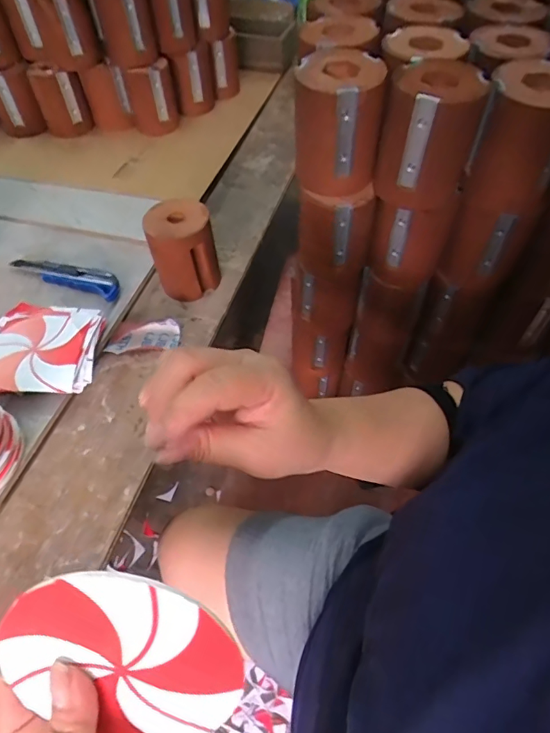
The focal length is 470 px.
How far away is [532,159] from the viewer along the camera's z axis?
415 mm

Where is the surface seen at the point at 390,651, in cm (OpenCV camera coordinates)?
(5.9, 14.5, 23.8)

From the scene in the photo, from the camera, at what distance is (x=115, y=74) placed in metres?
0.776

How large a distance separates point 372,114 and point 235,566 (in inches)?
18.59

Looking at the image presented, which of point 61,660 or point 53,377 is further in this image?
point 53,377

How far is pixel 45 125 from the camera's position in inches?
32.41

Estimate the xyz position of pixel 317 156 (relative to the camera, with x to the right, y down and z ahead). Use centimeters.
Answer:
(4.0, -19.9, 44.4)

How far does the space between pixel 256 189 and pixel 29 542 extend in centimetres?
58.3

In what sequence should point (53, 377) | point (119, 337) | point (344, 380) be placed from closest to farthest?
point (53, 377) < point (119, 337) < point (344, 380)

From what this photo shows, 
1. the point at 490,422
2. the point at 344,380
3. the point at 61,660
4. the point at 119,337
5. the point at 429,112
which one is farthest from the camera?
the point at 344,380

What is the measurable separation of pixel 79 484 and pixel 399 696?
34.9cm

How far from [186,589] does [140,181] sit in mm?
582

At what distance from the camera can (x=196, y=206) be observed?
0.554 m

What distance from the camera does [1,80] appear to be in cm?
75.9

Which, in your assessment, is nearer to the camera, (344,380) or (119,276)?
(119,276)

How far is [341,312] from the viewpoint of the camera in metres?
0.584

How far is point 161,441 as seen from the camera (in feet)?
0.684

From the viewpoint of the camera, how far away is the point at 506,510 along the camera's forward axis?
22.3cm

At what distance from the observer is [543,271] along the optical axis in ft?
1.658

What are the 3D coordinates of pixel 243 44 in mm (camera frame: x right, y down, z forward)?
(-66, -680, 990)

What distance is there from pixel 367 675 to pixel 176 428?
167mm

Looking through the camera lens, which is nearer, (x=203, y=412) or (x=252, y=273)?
(x=203, y=412)

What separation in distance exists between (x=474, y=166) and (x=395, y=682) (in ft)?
1.351
